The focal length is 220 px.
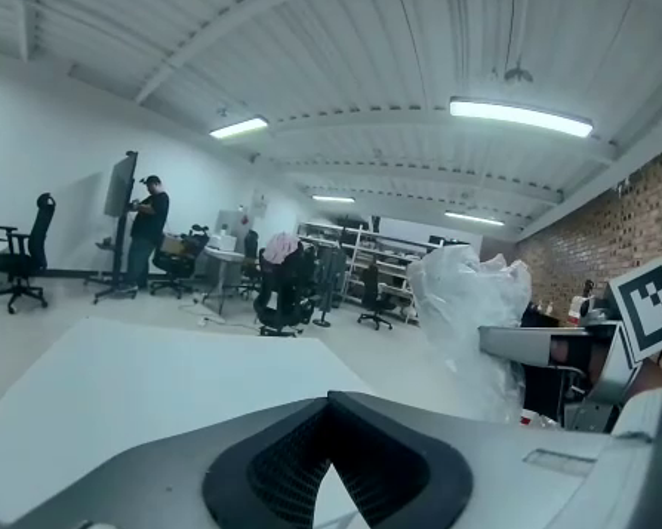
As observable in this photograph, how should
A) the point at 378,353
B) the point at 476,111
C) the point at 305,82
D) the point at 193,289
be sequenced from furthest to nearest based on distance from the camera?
the point at 193,289
the point at 378,353
the point at 305,82
the point at 476,111

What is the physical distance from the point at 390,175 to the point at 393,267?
194.0 centimetres

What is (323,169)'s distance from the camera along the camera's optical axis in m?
4.179

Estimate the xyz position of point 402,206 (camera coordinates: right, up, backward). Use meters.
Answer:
(1.591, 1.295, -4.845)

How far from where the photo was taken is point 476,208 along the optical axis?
418.3cm

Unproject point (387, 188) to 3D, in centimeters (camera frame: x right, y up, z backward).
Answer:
(122.3, 163.8, -467.8)

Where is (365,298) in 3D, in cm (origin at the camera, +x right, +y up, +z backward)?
(61.6, -61.2, -397.0)

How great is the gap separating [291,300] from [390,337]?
7.168 ft

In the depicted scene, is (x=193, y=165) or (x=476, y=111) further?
(x=193, y=165)

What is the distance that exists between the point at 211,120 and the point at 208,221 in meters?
1.738

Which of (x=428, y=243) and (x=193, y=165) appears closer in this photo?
(x=193, y=165)

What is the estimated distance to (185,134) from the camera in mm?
2972

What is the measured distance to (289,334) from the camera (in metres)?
2.346

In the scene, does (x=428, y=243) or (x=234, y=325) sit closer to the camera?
(x=234, y=325)

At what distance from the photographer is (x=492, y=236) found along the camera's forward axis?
4259 mm

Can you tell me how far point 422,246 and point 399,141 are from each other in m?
2.436

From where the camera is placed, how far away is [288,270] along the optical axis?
1.838 metres

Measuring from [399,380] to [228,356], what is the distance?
78.72 inches

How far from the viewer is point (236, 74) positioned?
1.987 meters

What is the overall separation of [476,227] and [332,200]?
129.47 inches

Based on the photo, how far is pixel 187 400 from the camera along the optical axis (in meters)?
0.337

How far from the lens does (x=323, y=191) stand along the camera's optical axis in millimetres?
5350

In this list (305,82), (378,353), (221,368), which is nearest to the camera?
(221,368)
